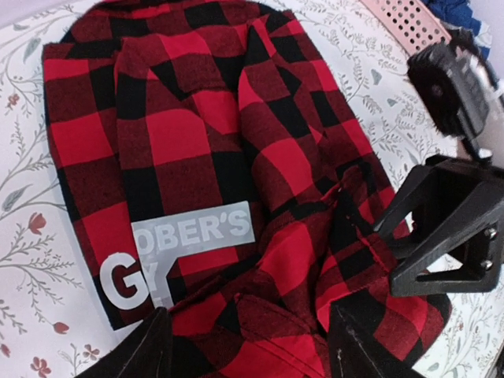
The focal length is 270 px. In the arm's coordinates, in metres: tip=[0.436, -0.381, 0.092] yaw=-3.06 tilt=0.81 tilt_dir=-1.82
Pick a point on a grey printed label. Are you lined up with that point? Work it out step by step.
Grey printed label: pixel (165, 239)
Going straight down, the gripper lands at: (215, 301)
Error right in the image ≈ -0.032 m
Error up in the image ≈ 0.038 m
Image right, in the arm's axes = (cos(yaw), sin(yaw)) = (cos(-3.06), sin(-3.06)) = (-0.997, -0.082)
Image up, in the arm's axes = (-sin(yaw), cos(yaw)) = (0.082, -0.997)
Move = error right · image right + error up · image up = -0.032 · (-0.997, -0.082) + 0.038 · (0.082, -0.997) = (0.035, -0.035) m
Target = tip + move = (0.436, -0.381) + (0.035, -0.035) = (0.471, -0.416) m
Length of the move = √(0.035² + (-0.035)²) = 0.049 m
Lined up (within 0.02 m)? 0.049 ≥ 0.02, so no
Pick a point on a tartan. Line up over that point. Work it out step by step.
Tartan: pixel (235, 92)
Going straight down, the gripper lands at: (215, 301)
Error right in the image ≈ 0.012 m
Error up in the image ≈ 0.163 m
Image right, in the arm's axes = (cos(yaw), sin(yaw)) = (cos(-3.06), sin(-3.06)) = (-0.997, -0.082)
Image up, in the arm's axes = (-sin(yaw), cos(yaw)) = (0.082, -0.997)
Move = error right · image right + error up · image up = 0.012 · (-0.997, -0.082) + 0.163 · (0.082, -0.997) = (0.001, -0.163) m
Target = tip + move = (0.436, -0.381) + (0.001, -0.163) = (0.437, -0.544) m
Length of the move = √(0.001² + (-0.163)²) = 0.163 m
Lined up already (within 0.02 m)? 0.163 ≥ 0.02, so no
